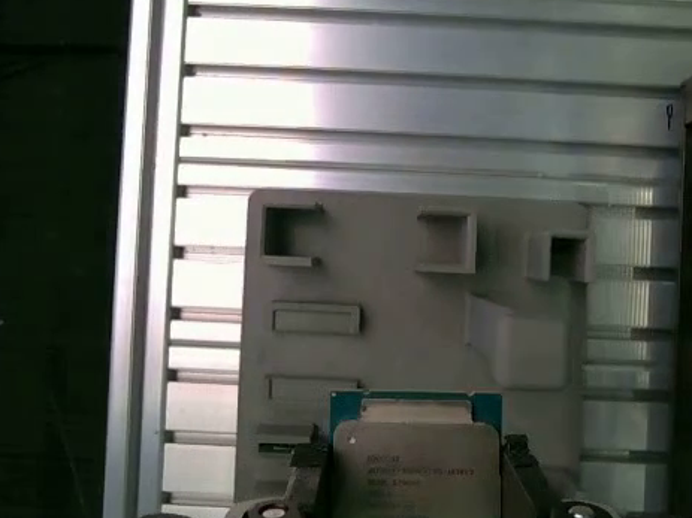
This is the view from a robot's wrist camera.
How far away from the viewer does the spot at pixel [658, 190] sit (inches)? Roughly 14.7 inches.
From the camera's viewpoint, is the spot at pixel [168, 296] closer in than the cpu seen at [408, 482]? No.
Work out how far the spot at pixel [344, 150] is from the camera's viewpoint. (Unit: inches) Roughly 15.2 inches.
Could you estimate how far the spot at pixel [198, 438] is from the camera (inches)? Roughly 15.5 inches.
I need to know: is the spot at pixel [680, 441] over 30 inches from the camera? No.
